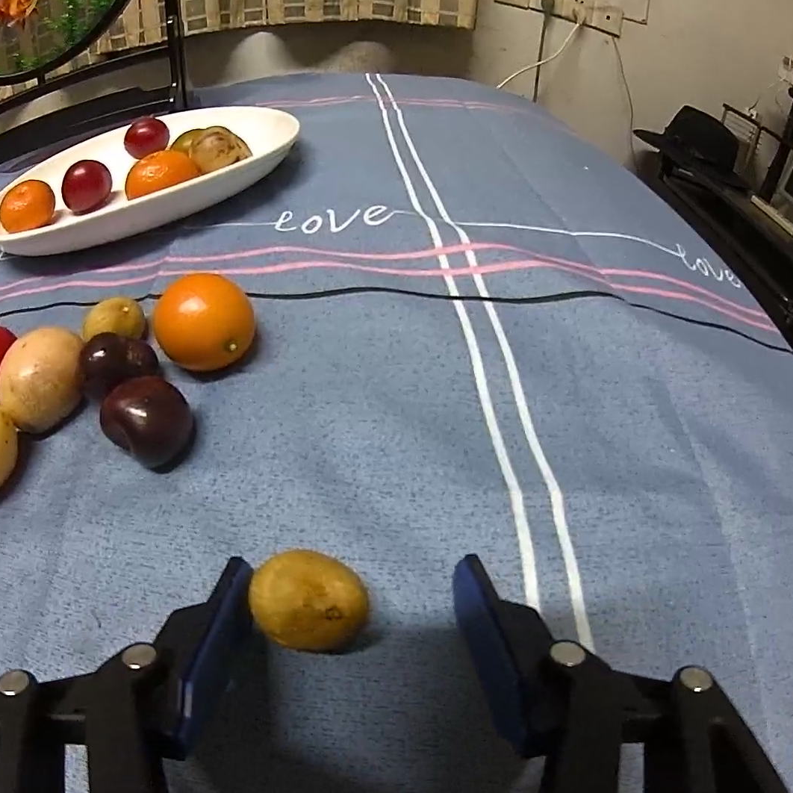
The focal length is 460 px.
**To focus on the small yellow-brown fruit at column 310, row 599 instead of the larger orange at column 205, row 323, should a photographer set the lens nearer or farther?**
nearer

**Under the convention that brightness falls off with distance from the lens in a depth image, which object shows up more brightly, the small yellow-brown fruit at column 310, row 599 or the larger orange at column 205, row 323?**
the small yellow-brown fruit

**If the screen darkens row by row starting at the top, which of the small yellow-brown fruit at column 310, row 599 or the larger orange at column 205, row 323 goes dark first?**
the larger orange

